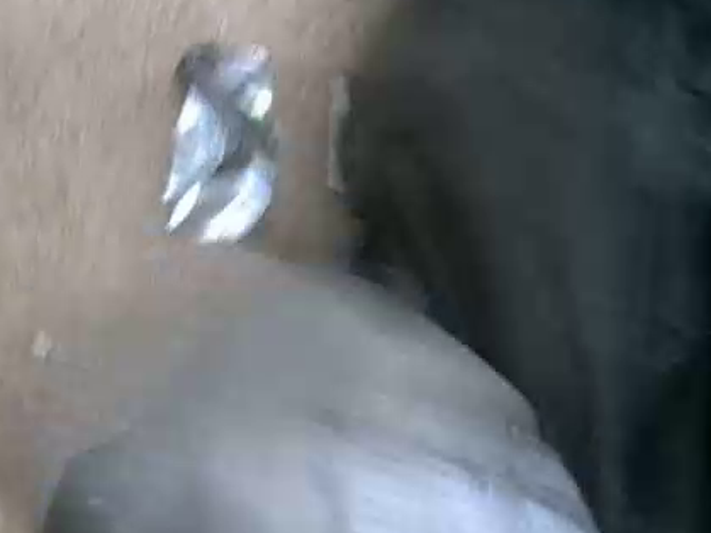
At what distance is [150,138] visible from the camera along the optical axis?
0.391 metres

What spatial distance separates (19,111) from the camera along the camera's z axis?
376mm

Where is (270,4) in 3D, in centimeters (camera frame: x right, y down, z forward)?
(-4.4, -10.0, 43.4)

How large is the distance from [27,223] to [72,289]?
0.030m

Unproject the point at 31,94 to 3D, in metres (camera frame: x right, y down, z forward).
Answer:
(-0.150, -0.059, 0.380)

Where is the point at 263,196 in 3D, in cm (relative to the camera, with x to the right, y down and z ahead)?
(-4.4, -2.4, 39.6)

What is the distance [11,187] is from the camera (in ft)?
1.193

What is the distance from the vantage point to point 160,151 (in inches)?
15.37

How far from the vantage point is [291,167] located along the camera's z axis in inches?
16.00

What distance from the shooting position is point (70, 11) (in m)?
0.399

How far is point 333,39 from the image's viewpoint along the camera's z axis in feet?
1.439

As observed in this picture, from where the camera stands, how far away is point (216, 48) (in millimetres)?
416

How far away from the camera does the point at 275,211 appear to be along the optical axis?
396 mm
